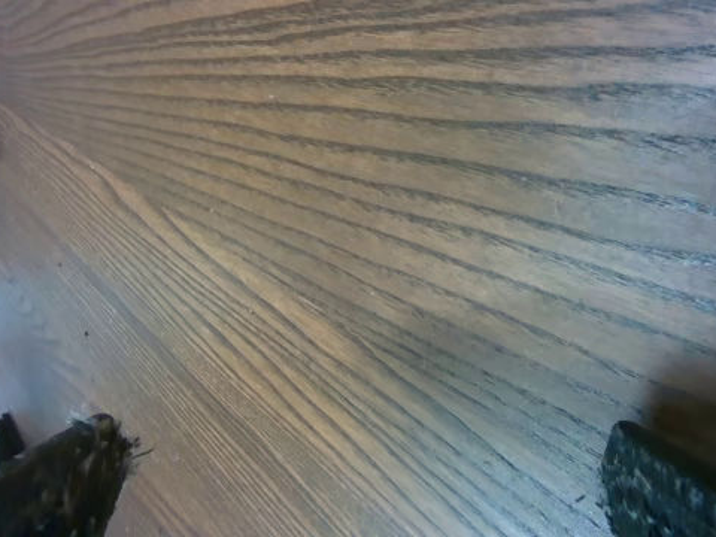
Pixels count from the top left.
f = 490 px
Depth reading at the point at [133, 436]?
Approximately 0.306m
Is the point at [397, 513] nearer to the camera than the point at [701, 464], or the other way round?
The point at [701, 464]
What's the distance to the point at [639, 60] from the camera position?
Approximately 0.093m
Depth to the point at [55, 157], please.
Approximately 0.339m
